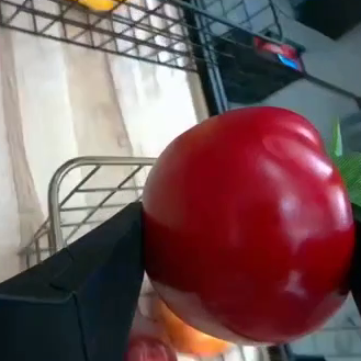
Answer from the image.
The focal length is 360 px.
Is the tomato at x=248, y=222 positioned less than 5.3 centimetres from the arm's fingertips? yes
